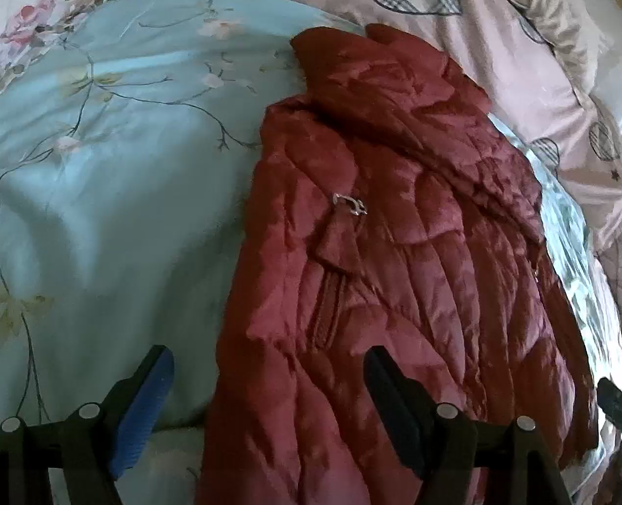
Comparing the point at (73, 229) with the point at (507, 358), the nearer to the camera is the point at (73, 229).
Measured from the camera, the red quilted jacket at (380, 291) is 8.2 inches away.
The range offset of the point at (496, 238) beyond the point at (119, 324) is 7.1 inches.
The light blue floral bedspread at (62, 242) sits 5.9 inches from the camera.
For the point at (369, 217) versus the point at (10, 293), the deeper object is the point at (369, 217).
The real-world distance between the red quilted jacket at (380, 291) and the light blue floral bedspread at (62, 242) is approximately 8.7 inches.
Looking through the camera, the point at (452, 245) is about 10.8 inches away.
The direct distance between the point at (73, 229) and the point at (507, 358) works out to 15.3 inches.
